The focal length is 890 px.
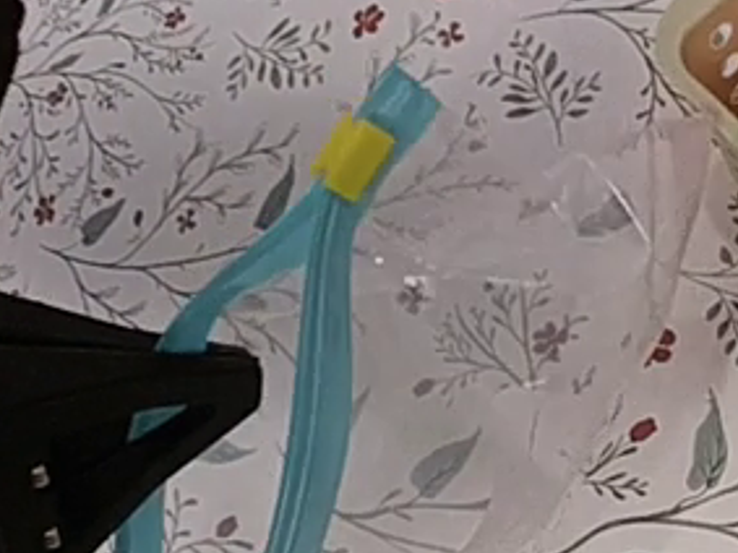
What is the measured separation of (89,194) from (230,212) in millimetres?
101

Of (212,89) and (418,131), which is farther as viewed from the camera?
(212,89)

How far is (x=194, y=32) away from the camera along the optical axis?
452 millimetres

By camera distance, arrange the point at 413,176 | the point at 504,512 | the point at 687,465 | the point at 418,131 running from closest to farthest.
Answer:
the point at 418,131 < the point at 687,465 < the point at 504,512 < the point at 413,176

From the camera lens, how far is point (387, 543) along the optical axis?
312mm

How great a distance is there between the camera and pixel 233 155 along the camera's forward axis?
1.339ft

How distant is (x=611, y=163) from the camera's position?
0.32 metres

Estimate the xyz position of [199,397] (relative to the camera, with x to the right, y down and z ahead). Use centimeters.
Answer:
(-3.9, 2.8, 20.4)

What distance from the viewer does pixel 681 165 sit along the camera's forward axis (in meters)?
0.30

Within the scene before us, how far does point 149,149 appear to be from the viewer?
1.436 feet

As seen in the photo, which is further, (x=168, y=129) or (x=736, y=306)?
(x=168, y=129)

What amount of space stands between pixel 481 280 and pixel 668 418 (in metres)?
0.09

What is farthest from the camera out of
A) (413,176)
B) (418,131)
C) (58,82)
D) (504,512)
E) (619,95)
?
(58,82)

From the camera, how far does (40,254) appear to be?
0.46m

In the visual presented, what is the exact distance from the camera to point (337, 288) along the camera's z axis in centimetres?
16.8

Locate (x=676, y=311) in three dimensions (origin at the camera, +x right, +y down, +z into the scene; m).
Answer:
(0.103, 0.012, 0.287)

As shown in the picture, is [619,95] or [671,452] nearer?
[671,452]

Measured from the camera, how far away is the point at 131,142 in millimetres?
447

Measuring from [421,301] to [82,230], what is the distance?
0.20 meters

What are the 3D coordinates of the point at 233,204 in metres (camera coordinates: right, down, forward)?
(-0.061, -0.032, 0.398)

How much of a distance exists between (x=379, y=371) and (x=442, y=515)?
6.1 centimetres

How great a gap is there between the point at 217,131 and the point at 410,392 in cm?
16.9
